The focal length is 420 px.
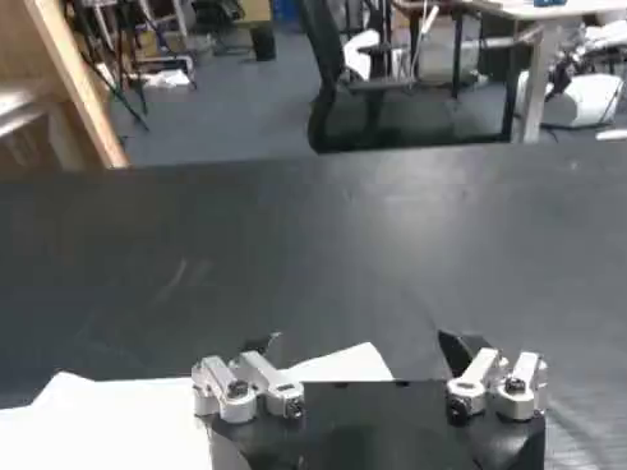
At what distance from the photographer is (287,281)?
0.311 m

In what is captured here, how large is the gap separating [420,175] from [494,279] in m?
0.168

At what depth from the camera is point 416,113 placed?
1.531m

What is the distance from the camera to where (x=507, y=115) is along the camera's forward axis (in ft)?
7.239

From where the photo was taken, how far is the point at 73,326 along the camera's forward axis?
0.301 metres

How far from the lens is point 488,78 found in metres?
3.458

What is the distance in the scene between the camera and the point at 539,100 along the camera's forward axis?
1.437 metres

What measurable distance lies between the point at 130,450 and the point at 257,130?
9.839 ft

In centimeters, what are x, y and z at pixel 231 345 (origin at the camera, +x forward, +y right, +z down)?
(26.7, -5.1, 7.0)

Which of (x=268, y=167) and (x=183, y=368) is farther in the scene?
(x=268, y=167)

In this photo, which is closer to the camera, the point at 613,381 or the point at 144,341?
the point at 613,381

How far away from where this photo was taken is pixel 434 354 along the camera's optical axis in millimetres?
239

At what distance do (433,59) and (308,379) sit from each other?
3906 millimetres

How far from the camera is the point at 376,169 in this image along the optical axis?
0.447m

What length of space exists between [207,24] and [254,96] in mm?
3232

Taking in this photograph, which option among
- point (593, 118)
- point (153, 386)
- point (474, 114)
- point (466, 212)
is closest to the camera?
point (153, 386)

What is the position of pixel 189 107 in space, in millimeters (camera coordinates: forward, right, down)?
(3744, -1079, -1114)

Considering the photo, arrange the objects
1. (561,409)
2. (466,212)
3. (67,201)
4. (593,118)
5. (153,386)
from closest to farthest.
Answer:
(561,409) < (153,386) < (466,212) < (67,201) < (593,118)

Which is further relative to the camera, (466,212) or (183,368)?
(466,212)

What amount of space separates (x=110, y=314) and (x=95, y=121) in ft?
2.918

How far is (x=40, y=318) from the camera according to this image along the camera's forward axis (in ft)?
1.024

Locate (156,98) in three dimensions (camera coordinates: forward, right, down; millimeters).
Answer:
(4140, -1510, -1313)

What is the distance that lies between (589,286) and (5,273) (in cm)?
45.8
